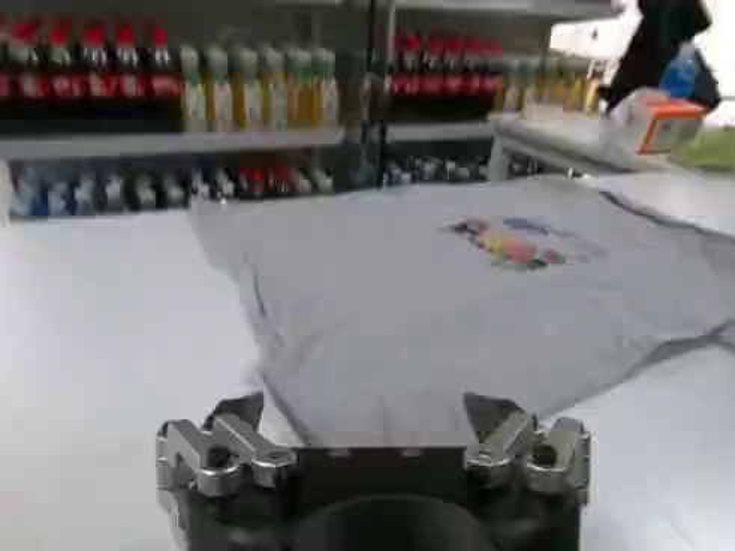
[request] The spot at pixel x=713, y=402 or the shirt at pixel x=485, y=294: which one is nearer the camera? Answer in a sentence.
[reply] I'd say the spot at pixel x=713, y=402.
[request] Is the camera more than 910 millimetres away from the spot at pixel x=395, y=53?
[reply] Yep
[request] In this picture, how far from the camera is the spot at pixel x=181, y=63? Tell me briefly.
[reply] Roughly 1191 millimetres.
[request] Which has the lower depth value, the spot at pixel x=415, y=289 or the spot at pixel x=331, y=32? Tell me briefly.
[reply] The spot at pixel x=415, y=289, it seems.
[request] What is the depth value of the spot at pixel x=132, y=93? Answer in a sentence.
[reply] The depth is 1153 millimetres.
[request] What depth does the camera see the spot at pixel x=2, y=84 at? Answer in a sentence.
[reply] The depth is 1044 millimetres.
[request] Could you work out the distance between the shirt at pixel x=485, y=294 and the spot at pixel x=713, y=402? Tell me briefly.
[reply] Estimated: 183 millimetres.
